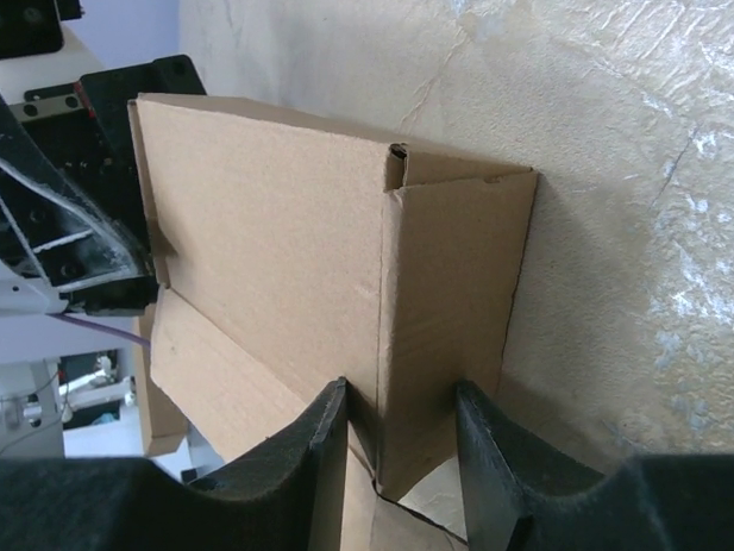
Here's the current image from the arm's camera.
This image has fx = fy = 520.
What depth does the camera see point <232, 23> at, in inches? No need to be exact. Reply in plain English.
The range from the camera to point <232, 23> is 17 in.
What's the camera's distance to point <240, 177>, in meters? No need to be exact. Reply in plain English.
In camera coordinates, point <240, 177> has a depth of 0.17 m.
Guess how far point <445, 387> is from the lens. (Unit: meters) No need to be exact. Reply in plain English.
The distance from the camera to point <445, 387> is 0.14 m.
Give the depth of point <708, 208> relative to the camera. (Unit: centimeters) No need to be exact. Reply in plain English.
Relative to the camera, point <708, 208> sits at a depth of 10 cm.
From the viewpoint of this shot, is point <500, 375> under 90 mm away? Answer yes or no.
No.
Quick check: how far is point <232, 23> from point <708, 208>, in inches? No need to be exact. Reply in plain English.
The distance from point <232, 23> to point <708, 208> is 17 in.
